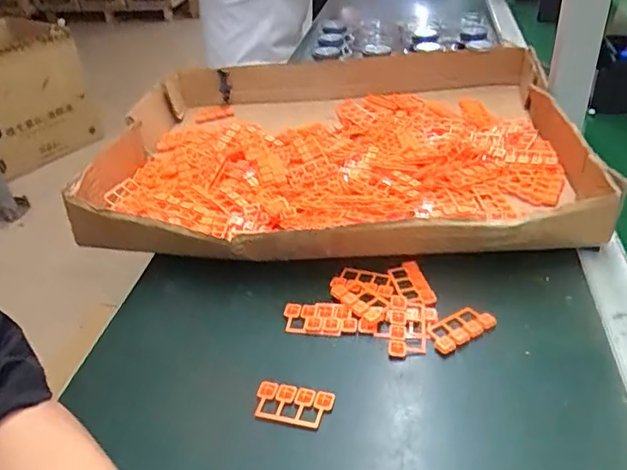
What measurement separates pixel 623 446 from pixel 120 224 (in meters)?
0.415

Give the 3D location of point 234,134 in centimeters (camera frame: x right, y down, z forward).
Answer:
(-9.7, -12.4, 66.2)

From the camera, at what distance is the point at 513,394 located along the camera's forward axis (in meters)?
0.360

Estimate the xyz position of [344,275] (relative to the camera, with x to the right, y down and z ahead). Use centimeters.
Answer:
(2.8, 3.6, 47.1)

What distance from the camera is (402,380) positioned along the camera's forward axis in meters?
0.380

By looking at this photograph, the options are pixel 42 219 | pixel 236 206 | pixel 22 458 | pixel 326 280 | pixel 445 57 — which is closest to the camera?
pixel 22 458

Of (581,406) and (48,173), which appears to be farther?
(48,173)

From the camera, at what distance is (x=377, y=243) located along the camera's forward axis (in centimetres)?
45.4

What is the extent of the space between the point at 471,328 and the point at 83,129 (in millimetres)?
2007

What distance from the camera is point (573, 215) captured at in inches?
16.70

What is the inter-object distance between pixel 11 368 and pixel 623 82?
2.643ft

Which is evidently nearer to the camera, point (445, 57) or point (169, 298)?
point (169, 298)

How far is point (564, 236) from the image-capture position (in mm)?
441

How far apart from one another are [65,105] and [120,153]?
0.284 metres

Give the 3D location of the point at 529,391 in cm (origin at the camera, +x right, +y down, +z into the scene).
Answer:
(14.9, 10.8, 36.1)

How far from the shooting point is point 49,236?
195.8cm

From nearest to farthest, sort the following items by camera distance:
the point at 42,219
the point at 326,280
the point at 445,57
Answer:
the point at 326,280 → the point at 445,57 → the point at 42,219

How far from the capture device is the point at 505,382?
367 millimetres

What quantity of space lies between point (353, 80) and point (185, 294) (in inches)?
17.04

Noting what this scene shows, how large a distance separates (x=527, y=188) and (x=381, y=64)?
1.081 ft

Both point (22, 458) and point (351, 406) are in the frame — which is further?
point (351, 406)

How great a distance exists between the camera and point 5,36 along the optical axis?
6.829 feet

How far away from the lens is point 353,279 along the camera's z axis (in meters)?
0.462
